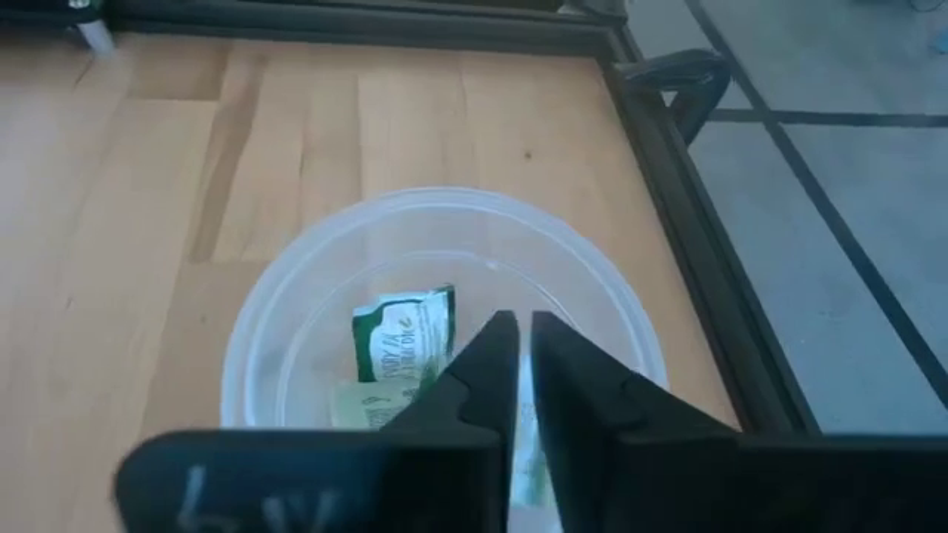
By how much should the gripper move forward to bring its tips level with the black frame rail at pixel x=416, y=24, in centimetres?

Something like 25.0 centimetres.

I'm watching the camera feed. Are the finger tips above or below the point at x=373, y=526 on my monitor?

The finger tips appear above the point at x=373, y=526 in the image.

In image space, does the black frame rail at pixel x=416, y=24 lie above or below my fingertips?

In the camera image, the black frame rail at pixel x=416, y=24 is above the fingertips.

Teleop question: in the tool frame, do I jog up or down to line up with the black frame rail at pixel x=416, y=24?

Go up.

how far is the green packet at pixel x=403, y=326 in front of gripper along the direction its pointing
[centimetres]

5.7 centimetres more.

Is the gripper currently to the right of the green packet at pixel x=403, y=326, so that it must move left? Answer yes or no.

yes

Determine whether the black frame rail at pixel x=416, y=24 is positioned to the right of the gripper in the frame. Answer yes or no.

no

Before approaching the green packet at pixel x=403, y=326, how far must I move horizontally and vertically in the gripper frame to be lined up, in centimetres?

The gripper should go 3.6 centimetres to the left and 2.5 centimetres down.

